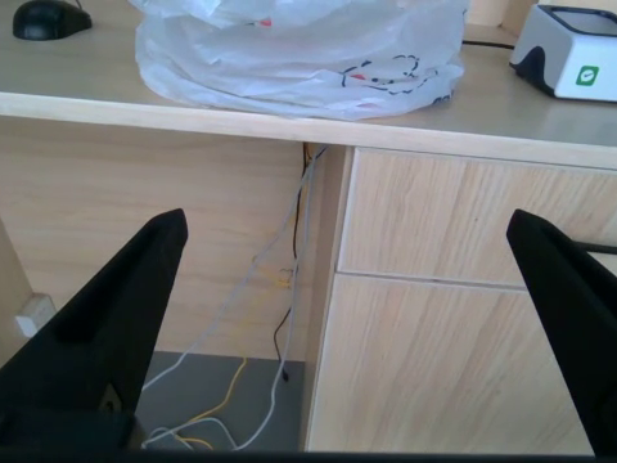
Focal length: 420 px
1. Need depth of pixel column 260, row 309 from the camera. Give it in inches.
Its depth is about 40.8 inches.
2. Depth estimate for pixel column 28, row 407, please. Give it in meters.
I'd say 0.064 meters.
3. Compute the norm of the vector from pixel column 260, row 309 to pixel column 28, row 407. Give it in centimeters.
Straight line: 99.0 centimeters.
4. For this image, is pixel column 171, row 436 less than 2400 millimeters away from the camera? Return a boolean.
true
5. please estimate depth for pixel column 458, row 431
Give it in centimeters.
I'd say 54.4 centimeters.
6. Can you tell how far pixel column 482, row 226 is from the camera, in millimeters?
347 millimeters, roughly.
